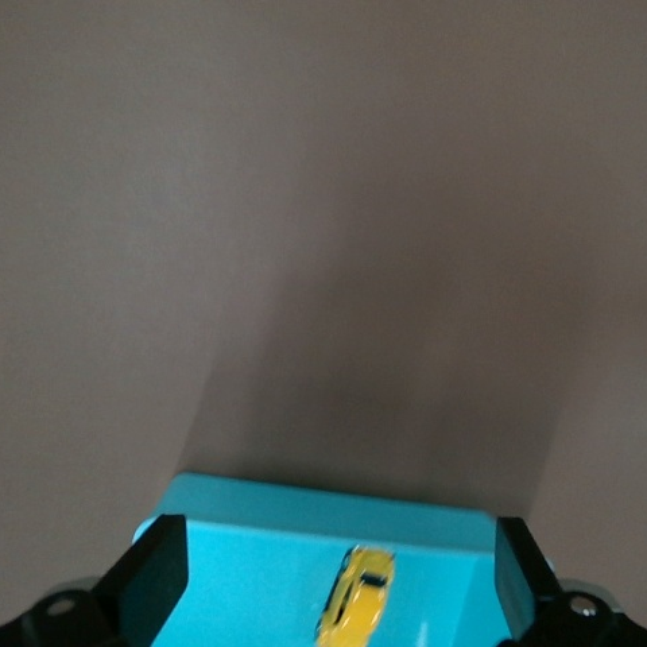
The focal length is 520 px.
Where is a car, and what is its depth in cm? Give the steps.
Location: (356, 604)
Endpoints: (331, 590), (383, 611)
Size in pixels = √((383 - 331)² + (611 - 590)²) = 56 px
Real size ≈ 4.9 cm
Distance = focal length × real size / size in pixels = 520 × 4.9 / 56 = 45.5 cm
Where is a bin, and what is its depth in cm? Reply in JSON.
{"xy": [264, 519], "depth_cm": 37.5}
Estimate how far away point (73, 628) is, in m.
0.10
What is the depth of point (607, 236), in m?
0.50
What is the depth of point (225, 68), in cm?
40.5
